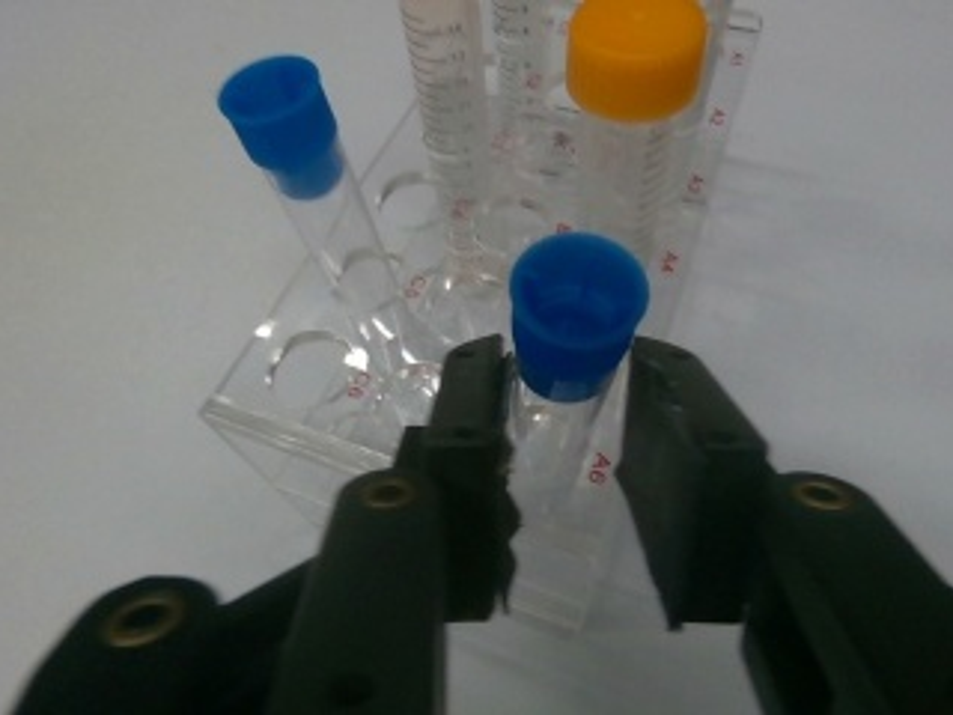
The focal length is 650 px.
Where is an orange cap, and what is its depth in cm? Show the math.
Position in the image: (635, 37)
Edge pixels: (567, 61), (701, 61)
Size in the image = 701 - 567 = 134 px
Real size: about 2.0 cm
Depth = focal length * real size / size in the image = 650 * 2.0 / 134 = 9.7 cm
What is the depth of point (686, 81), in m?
0.097
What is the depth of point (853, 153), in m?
0.246
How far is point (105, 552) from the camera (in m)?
0.184
